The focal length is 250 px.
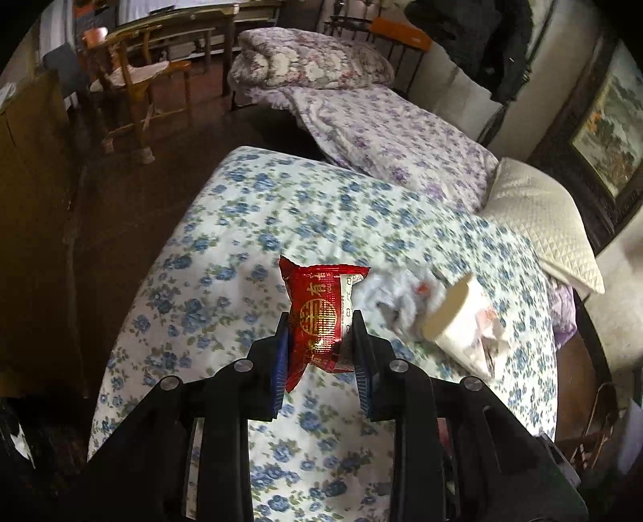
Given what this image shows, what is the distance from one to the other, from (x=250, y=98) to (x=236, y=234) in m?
1.045

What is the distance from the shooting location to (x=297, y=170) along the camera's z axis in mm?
274

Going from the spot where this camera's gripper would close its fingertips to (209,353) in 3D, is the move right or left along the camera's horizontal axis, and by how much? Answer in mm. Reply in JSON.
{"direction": "left", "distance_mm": 82}

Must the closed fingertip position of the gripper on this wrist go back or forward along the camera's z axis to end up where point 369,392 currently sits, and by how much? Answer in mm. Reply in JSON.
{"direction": "back", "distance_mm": 61}

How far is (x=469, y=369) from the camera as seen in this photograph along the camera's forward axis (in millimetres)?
155

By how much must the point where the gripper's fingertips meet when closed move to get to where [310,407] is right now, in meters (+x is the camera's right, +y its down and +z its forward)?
(-0.008, 0.071, 0.021)

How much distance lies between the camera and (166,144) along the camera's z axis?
1.039 meters

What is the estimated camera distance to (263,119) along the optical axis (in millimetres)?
1283

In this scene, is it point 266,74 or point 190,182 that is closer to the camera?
point 266,74

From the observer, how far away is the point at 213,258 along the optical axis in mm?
200

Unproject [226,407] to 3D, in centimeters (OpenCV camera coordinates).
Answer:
(-2.7, 4.2, 5.6)

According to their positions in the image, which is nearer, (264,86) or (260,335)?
(260,335)

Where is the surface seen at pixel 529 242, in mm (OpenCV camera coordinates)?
(357, -25, 314)

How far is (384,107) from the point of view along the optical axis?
39.14 inches

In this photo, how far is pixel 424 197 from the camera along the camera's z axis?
301 millimetres

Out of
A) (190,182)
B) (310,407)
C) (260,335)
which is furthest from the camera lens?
(190,182)

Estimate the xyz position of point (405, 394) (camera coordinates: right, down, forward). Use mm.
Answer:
(25, 40, 62)

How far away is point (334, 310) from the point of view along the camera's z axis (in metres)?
0.105

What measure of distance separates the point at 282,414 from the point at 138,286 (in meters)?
0.790

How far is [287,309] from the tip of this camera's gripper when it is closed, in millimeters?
65

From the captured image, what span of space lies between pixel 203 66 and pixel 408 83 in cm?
211.6

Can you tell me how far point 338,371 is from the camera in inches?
4.29

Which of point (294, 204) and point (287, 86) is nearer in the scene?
point (294, 204)

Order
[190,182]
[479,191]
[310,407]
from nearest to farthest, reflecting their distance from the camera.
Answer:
1. [310,407]
2. [479,191]
3. [190,182]

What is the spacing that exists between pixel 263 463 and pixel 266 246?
0.584ft

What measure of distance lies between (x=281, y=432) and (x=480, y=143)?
144.1 cm

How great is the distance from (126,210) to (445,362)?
115.5 cm
